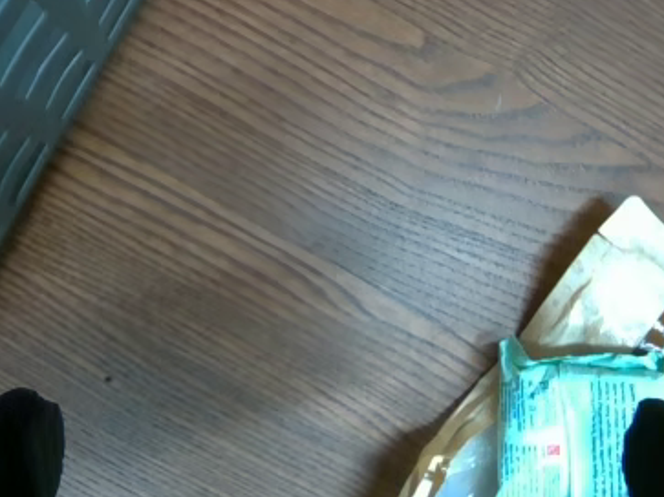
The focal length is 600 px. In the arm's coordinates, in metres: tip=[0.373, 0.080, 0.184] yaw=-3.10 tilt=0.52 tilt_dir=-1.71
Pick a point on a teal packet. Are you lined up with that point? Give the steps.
Teal packet: at (569, 397)
Going straight down, the gripper lands at: (297, 305)
Offset right in the image ≈ 0.114 m
Offset up in the image ≈ -0.034 m
Image right, in the arm's axes = (cos(yaw), sin(yaw)) = (cos(-3.10), sin(-3.10)) = (-0.999, -0.042)
Image up, in the arm's axes = (-sin(yaw), cos(yaw)) = (0.042, -0.999)
Move = offset right * image right + offset up * image up = 0.114 * (-0.999, -0.042) + (-0.034) * (0.042, -0.999) = (-0.115, 0.029) m
Target = tip + move = (0.373, 0.080) + (-0.115, 0.029) = (0.258, 0.109) m
Distance to move = sqrt((-0.115)^2 + 0.029^2) = 0.119 m
Lined up (within 0.02 m)? 0.119 >= 0.02, so no
